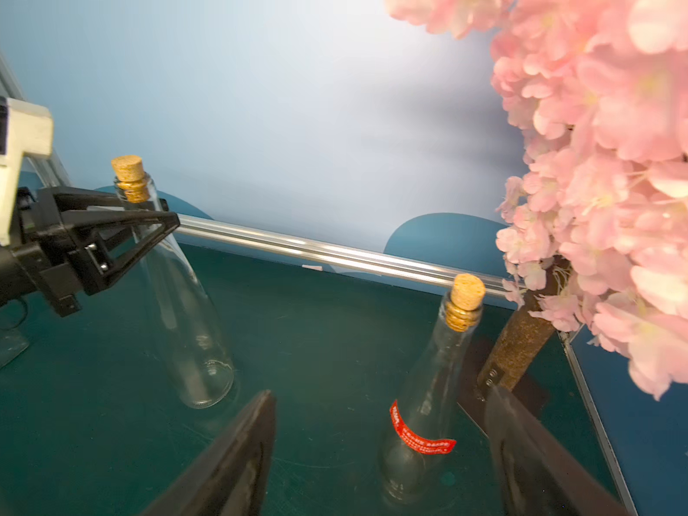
How far ahead of your fingertips is the red label near [417, 441], counting only the way the gripper faces?
a. 54 mm b. 111 mm
b
Sideways and up-down adjustment to point the claw at the red label near [417, 441]?
a. 39 mm right; 198 mm up b. 39 mm left; 198 mm down c. 39 mm right; 198 mm down d. 39 mm left; 198 mm up
c
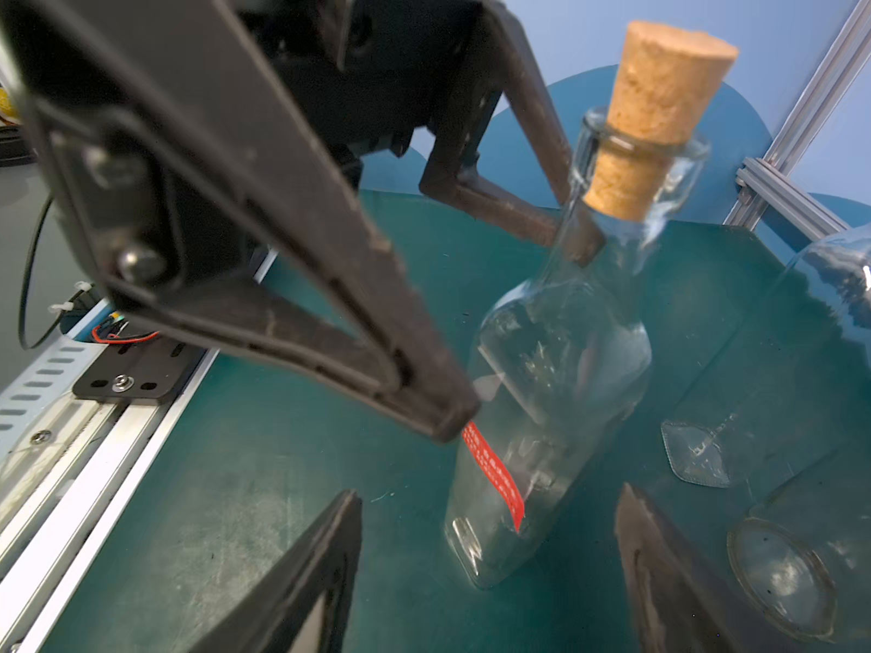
How far ahead of your fingertips is the label near [494, 472], counting only the way the gripper faces?
a. 80 mm b. 48 mm
b
Sideways and up-down adjustment to point the claw at the cork near [660, 85]?
a. 38 mm left; 92 mm down b. 38 mm right; 92 mm up c. 38 mm right; 92 mm down d. 38 mm left; 92 mm up
b
